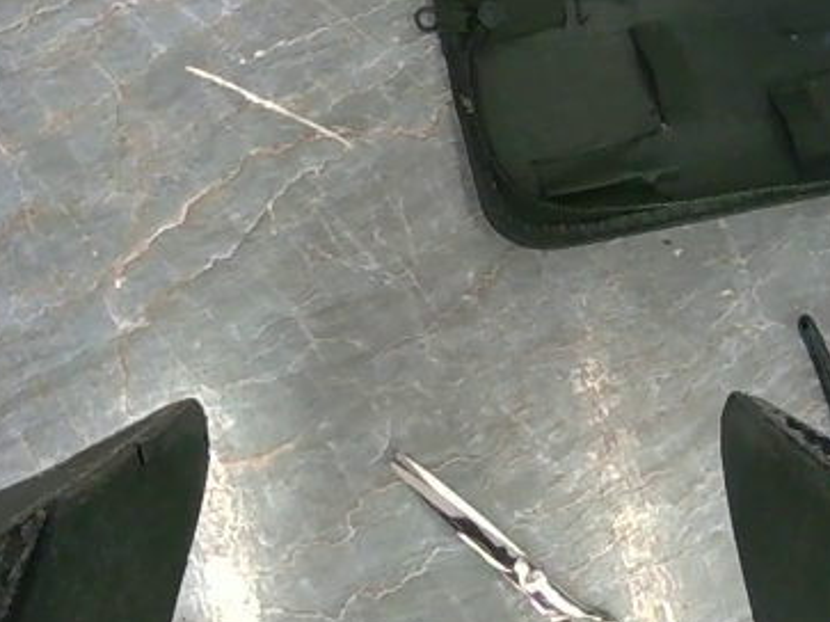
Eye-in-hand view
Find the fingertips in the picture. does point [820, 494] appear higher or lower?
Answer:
lower
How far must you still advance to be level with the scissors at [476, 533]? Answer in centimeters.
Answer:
7.4
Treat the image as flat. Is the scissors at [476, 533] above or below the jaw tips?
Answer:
below
